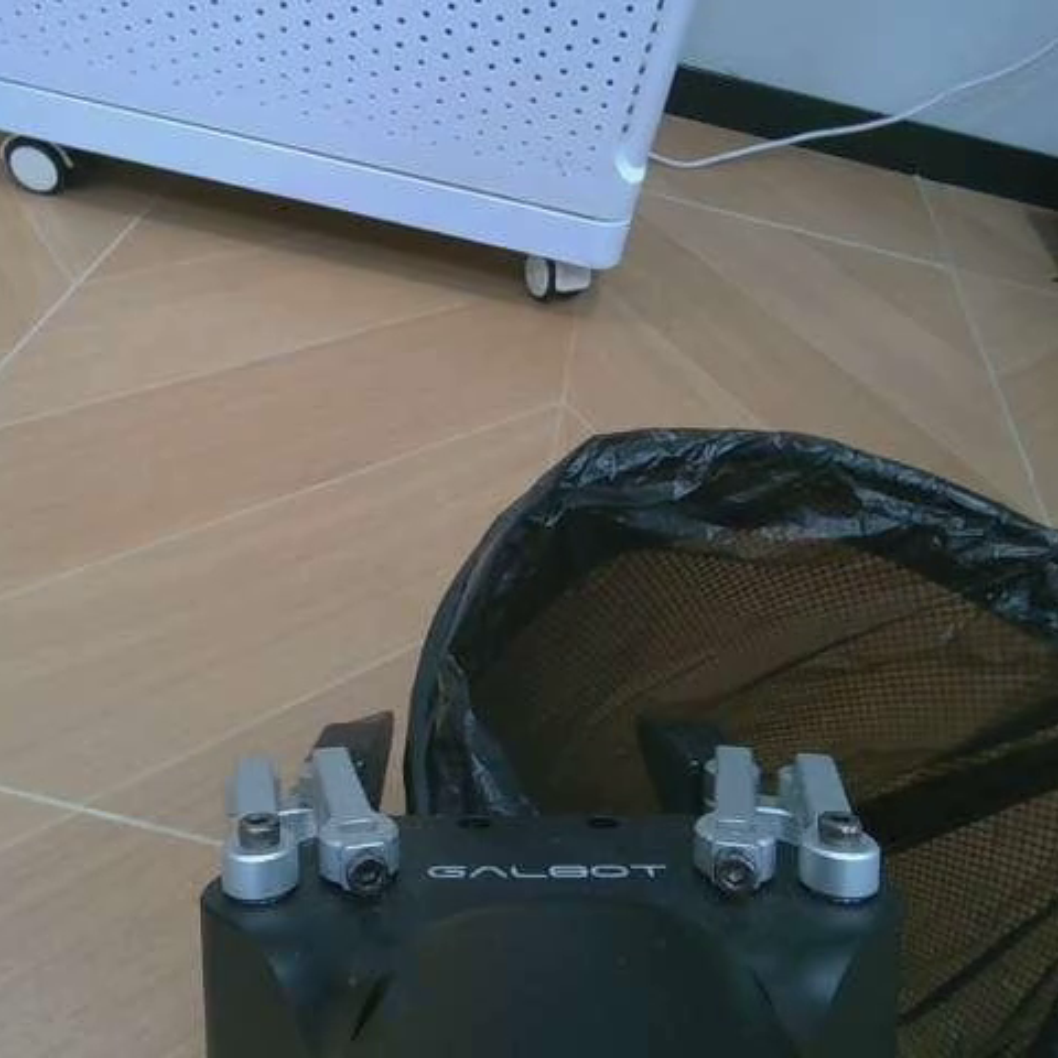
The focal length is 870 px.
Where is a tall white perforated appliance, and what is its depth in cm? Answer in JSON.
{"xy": [340, 89], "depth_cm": 65.2}
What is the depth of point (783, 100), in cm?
107.5
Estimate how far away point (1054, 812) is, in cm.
28.1
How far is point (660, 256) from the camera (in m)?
0.875
